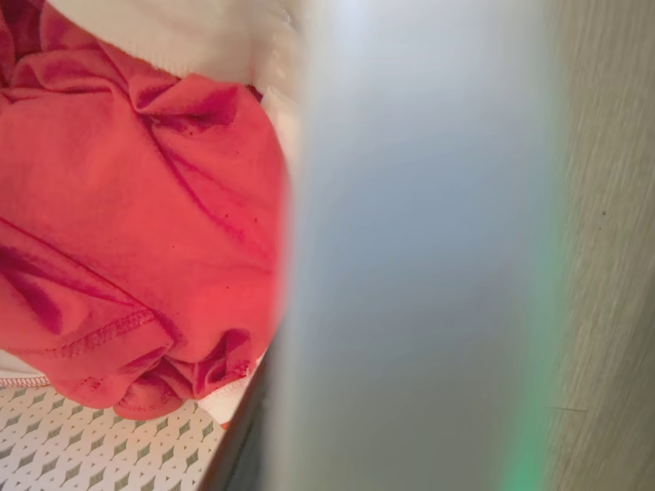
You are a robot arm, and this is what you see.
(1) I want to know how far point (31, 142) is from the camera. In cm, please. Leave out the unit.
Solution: 12.4
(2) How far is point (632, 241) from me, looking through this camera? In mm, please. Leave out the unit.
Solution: 164
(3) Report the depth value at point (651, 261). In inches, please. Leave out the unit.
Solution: 6.5
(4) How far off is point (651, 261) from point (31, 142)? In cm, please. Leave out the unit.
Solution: 28.0
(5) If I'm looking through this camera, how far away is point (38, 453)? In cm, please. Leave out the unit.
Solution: 16.0
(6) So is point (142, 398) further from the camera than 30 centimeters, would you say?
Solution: No.
